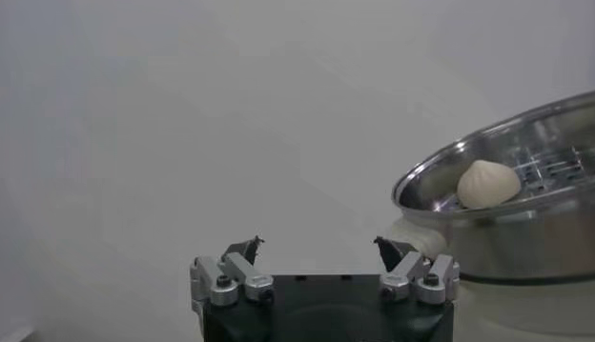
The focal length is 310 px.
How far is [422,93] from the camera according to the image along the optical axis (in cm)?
62.0

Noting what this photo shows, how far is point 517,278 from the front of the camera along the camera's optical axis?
25.7 centimetres

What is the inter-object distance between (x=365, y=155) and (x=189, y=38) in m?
0.40

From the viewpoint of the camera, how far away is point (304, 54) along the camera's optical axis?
0.59 meters

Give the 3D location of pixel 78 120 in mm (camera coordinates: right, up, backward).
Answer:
(-393, 90, -563)

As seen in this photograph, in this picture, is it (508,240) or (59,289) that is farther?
(59,289)

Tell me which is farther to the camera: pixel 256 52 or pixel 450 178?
pixel 256 52

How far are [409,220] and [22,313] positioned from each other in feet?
2.35

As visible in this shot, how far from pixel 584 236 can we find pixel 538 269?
1.62 inches

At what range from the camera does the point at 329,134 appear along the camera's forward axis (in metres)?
0.61

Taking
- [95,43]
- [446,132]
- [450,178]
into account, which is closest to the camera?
[450,178]

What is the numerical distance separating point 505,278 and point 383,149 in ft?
1.26

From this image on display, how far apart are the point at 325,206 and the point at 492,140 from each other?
309mm

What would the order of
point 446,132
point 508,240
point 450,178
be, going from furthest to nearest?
point 446,132 → point 450,178 → point 508,240

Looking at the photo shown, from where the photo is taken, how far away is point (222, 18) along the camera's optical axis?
568 mm

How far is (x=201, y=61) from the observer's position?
572 millimetres

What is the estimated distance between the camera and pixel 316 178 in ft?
2.02

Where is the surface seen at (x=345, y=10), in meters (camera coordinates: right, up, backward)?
(0.091, 0.301, -0.588)

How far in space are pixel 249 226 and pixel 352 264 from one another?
8.87 inches

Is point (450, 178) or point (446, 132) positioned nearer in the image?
point (450, 178)

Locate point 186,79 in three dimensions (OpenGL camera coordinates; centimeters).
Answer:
(-20.2, 16.7, -57.3)

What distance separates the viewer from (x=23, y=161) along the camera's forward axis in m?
0.56

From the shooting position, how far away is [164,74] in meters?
0.57
